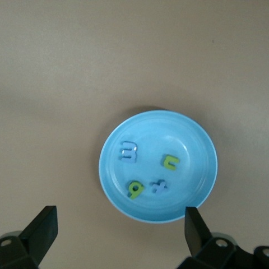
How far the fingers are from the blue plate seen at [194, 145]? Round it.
10 inches
